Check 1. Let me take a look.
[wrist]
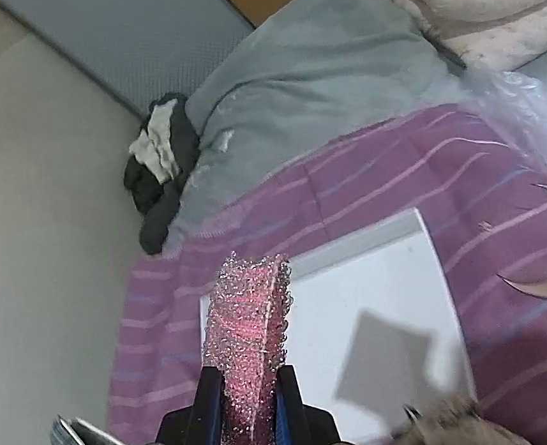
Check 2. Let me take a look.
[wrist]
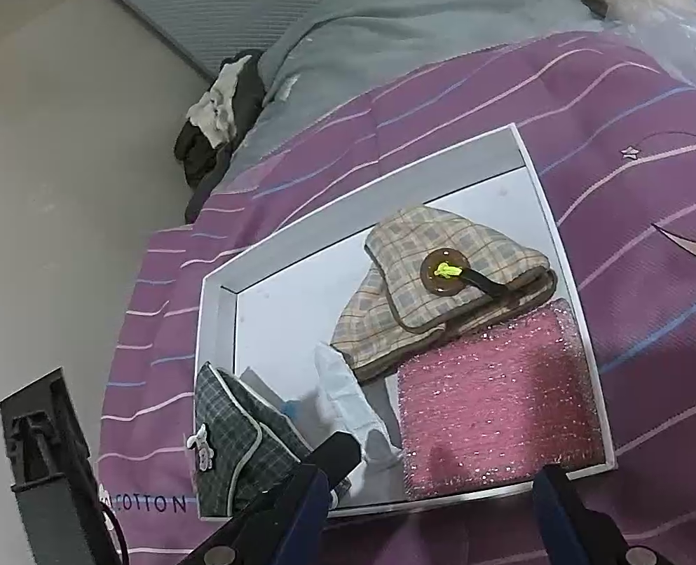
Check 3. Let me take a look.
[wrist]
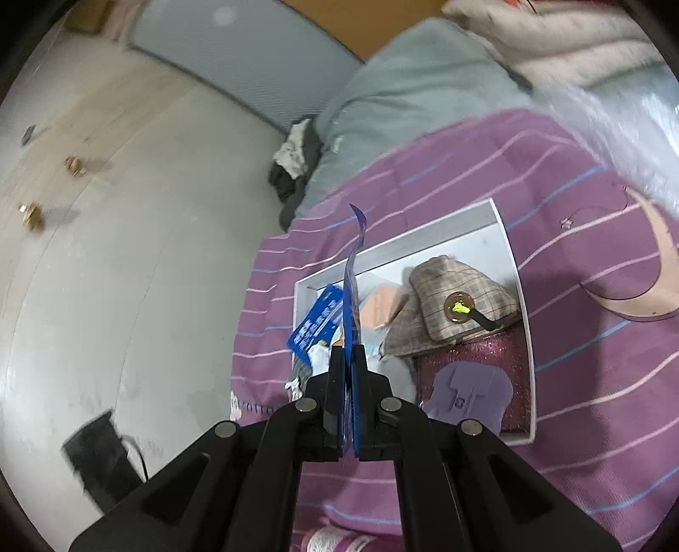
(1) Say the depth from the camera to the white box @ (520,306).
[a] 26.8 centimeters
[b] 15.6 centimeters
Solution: b
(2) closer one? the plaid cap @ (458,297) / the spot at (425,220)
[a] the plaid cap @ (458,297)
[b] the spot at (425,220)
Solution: a
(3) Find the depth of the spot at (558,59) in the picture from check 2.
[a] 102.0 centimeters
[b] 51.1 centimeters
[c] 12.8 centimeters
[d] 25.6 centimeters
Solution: d
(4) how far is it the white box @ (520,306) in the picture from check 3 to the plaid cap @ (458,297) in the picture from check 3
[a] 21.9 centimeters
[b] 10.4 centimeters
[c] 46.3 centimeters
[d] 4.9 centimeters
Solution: d
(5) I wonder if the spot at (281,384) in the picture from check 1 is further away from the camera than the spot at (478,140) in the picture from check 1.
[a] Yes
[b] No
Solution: b
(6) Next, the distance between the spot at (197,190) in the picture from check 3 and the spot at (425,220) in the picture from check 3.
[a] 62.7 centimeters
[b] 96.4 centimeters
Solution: a
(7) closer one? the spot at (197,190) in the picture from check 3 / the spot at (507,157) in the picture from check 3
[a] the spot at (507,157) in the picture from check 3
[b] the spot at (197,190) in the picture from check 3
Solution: a
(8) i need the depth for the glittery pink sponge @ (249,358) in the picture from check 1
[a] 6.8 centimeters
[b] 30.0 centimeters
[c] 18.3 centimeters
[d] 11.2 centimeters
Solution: d
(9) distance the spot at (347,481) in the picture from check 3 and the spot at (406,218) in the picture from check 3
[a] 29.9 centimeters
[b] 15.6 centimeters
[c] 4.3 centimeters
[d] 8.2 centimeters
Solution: a
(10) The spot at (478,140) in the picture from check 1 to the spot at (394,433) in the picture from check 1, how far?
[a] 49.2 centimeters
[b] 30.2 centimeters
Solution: b
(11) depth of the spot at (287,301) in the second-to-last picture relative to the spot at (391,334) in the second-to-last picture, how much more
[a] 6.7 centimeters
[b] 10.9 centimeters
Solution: b
